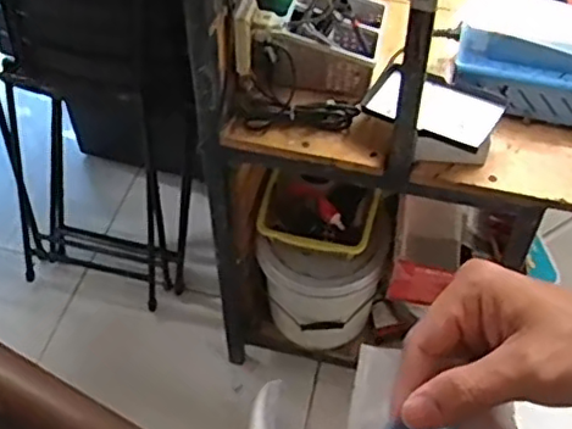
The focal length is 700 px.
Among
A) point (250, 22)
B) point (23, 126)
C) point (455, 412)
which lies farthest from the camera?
point (23, 126)

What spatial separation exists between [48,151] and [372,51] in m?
0.837

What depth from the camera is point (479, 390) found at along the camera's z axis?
1.086 ft

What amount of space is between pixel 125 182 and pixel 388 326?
89.3cm

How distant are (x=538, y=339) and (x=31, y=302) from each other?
1471mm

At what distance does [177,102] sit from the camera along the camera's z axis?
133.9cm

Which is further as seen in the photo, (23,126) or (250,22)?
(23,126)

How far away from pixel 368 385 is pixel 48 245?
1.417m

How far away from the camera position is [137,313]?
162.2cm

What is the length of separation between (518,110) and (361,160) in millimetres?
240

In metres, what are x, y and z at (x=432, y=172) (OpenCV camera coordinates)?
(0.202, -0.060, 0.968)

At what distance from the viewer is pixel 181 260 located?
63.99 inches

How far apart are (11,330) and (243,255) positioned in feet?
2.076

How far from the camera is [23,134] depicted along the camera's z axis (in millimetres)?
1481

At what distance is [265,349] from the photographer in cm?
152.6

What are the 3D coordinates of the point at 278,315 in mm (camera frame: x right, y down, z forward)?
(-14, 185, 1355)

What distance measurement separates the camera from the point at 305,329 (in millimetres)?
1321

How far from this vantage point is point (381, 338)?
55.36 inches

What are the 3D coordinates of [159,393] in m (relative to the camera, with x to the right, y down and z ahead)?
(-0.236, 0.327, 1.353)

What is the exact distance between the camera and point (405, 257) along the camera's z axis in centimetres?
117.7

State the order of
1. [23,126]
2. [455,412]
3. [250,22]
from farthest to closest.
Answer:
[23,126]
[250,22]
[455,412]

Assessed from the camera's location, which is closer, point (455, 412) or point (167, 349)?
point (455, 412)
